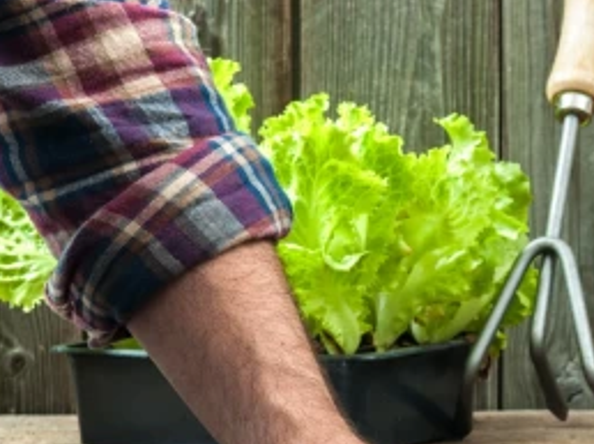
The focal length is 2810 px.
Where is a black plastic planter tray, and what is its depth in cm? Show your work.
Location: (358, 392)
Edges: (77, 401), (468, 396)
Size in the image = √((468 - 77)² + (401 - 396)²) = 391 px
True size ≈ 21.2 cm
Distance = focal length · true size / size in the image = 2810 · 21.2 / 391 = 152.4 cm
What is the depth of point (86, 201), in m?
1.27
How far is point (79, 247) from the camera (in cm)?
126.3
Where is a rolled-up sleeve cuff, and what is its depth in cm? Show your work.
Location: (166, 231)
Edges: (54, 309), (268, 162)
Size in the image = √((268 - 54)² + (309 - 162)²) = 260 px
True size ≈ 11.7 cm
Distance = focal length · true size / size in the image = 2810 · 11.7 / 260 = 126.5 cm
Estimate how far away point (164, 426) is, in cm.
150.8
